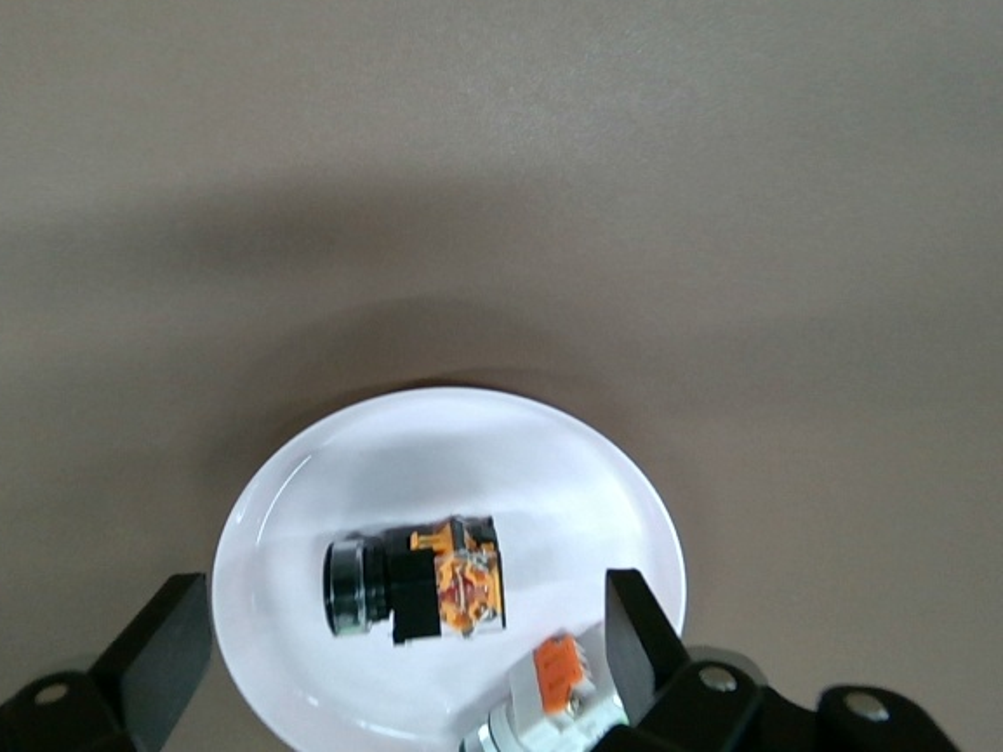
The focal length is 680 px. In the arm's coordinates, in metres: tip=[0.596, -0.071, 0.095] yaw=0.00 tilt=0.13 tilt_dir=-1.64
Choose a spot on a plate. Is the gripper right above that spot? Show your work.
Plate: pixel (463, 448)
Where the gripper would land: (422, 427)
Error right in the picture ≈ 0.015 m
Error up in the picture ≈ -0.010 m
Picture right, in the arm's axes = (cos(yaw), sin(yaw)) = (cos(0.00), sin(0.00)) = (1.000, 0.000)
Picture up, in the arm's axes = (-sin(yaw), cos(yaw)) = (0.000, 1.000)
Move = error right × picture right + error up × picture up = 0.015 × (1.000, 0.000) + (-0.010) × (0.000, 1.000) = (0.015, -0.010) m
New position = tip + move = (0.596, -0.071) + (0.015, -0.010) = (0.611, -0.081) m
Distance to move = √(0.015² + (-0.010)²) = 0.018 m
Lined up (within 0.02 m)? 0.018 < 0.02, so yes
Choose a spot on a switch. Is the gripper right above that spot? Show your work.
Switch: pixel (412, 582)
Where the gripper would land: (422, 427)
Error right in the picture ≈ -0.004 m
Error up in the picture ≈ -0.051 m
Picture right, in the arm's axes = (cos(yaw), sin(yaw)) = (cos(0.00), sin(0.00)) = (1.000, 0.000)
Picture up, in the arm's axes = (-sin(yaw), cos(yaw)) = (0.000, 1.000)
Move = error right × picture right + error up × picture up = -0.004 × (1.000, 0.000) + (-0.051) × (0.000, 1.000) = (-0.004, -0.051) m
New position = tip + move = (0.596, -0.071) + (-0.004, -0.051) = (0.592, -0.122) m
Distance to move = √((-0.004)² + (-0.051)²) = 0.051 m
Lined up (within 0.02 m)? 0.051 ≥ 0.02, so no
